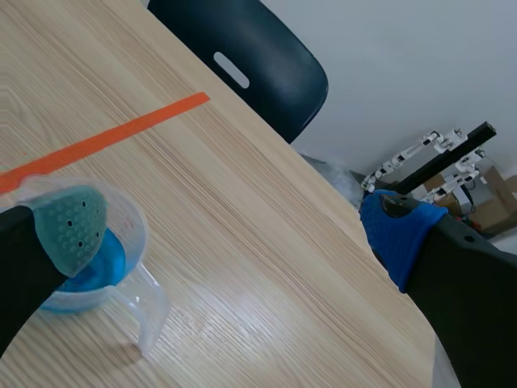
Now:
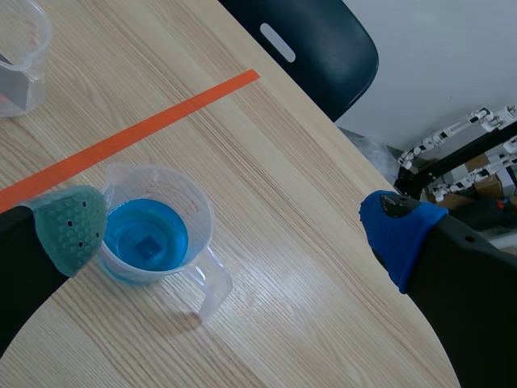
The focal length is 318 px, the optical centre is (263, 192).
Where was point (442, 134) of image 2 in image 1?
[399, 157]
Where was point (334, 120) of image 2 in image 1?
[290, 143]
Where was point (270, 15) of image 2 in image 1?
[223, 45]
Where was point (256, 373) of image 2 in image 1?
out of view
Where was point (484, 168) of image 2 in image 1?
[441, 187]
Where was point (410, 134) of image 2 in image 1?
[370, 159]
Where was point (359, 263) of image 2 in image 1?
[319, 280]
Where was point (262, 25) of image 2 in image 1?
[216, 54]
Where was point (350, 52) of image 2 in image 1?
[300, 76]
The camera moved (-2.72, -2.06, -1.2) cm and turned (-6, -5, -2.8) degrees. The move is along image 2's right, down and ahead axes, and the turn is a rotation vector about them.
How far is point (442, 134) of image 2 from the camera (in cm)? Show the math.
Same point in image 1: (399, 157)
Lens distortion: small
Without the rotation = (399, 157) rotated by (6, 5, 2.8) degrees = (438, 128)
Disparity in y = 128 - 134 = -6 px, too small to triangulate
Depth ≈ 160.8 cm
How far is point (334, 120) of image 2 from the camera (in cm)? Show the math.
Same point in image 1: (290, 143)
Lens distortion: small
Without the rotation = (290, 143) rotated by (6, 5, 2.8) degrees = (322, 110)
Disparity in x = 322 - 334 = -12 px
Pixels from centre = 322 - 263 = 59 px
Depth = (focal length * move right - pixels from centre * move ahead) / disparity = (318 * (-2.72) - 59 * (-1.2)) / (-12) = (-864.96 - (-70.8)) / (-12) = -794.16 / (-12) = 66.2 cm
